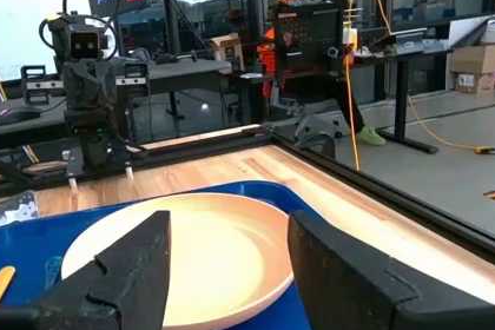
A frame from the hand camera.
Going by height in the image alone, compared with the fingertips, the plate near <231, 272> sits lower.
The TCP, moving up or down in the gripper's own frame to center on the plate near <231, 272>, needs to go 199mm down.
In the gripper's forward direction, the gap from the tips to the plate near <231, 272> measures 240mm.
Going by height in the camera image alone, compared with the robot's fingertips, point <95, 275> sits lower.
